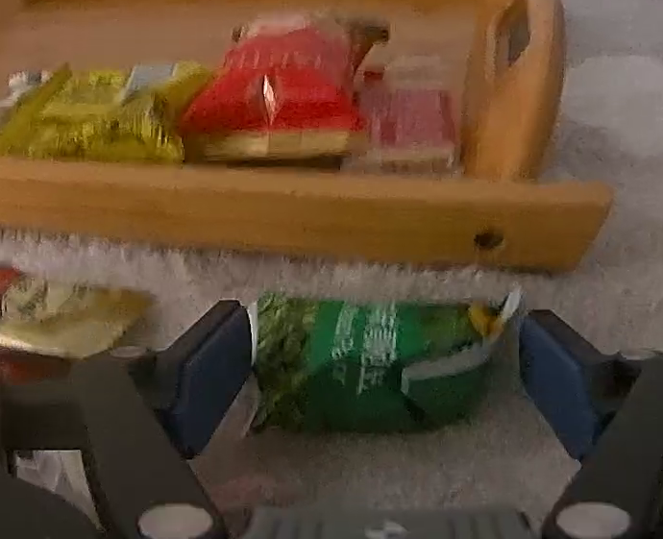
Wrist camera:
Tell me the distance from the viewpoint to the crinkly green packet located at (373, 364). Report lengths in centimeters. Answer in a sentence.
Along the camera's viewing axis, the crinkly green packet located at (373, 364) is 15.1 cm out.

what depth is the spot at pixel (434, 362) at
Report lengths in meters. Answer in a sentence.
From the viewpoint of this photo, the spot at pixel (434, 362) is 0.151 m away.

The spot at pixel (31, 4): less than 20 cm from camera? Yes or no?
No.

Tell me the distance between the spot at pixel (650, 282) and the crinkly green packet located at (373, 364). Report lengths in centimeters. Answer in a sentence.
The crinkly green packet located at (373, 364) lies at a distance from the spot at pixel (650, 282) of about 8.9 cm.

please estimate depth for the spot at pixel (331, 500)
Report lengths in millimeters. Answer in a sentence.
The distance between the lens and the spot at pixel (331, 500) is 150 mm.

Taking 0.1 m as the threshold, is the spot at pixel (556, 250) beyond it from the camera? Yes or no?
Yes.

